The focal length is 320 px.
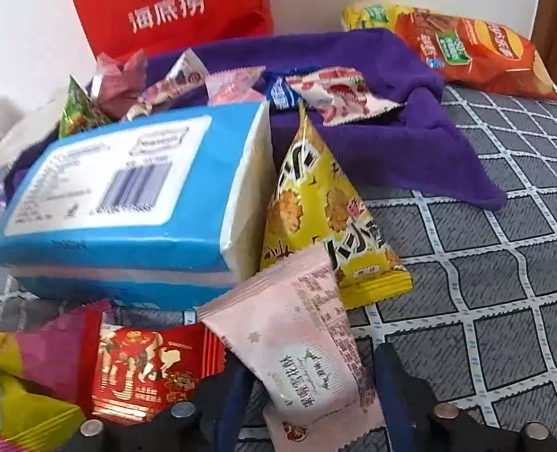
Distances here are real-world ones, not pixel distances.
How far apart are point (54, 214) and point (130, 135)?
5.4 cm

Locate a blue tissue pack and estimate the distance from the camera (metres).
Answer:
[129,208], 0.110 metres

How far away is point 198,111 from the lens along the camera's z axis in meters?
0.145

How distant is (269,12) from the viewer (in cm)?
32.5

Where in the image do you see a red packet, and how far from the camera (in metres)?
(144, 372), 0.103 metres

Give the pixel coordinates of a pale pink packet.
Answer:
(309, 362)

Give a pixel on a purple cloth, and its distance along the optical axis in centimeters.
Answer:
(417, 146), 15.7 centimeters

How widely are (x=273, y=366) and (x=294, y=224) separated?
0.174 feet

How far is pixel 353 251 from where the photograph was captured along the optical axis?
0.402ft

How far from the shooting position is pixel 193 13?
0.294 metres

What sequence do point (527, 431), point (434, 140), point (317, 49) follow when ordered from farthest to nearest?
point (317, 49) > point (434, 140) > point (527, 431)

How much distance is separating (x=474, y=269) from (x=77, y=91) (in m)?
0.309

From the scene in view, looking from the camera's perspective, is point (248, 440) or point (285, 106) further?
point (285, 106)

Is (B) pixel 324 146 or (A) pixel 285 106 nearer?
(B) pixel 324 146

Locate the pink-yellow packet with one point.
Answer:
(5, 393)

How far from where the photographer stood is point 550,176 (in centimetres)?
17.0

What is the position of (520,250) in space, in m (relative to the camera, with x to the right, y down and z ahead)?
(0.131, 0.009, 0.136)

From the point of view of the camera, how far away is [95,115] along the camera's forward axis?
0.766 ft

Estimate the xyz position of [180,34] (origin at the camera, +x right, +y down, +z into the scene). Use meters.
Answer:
(-0.121, -0.230, 0.315)

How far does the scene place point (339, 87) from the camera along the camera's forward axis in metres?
0.222

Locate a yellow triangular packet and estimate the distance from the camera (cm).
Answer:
[324,223], 11.9 cm

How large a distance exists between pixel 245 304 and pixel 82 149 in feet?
0.422

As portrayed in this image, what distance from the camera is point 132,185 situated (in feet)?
0.386
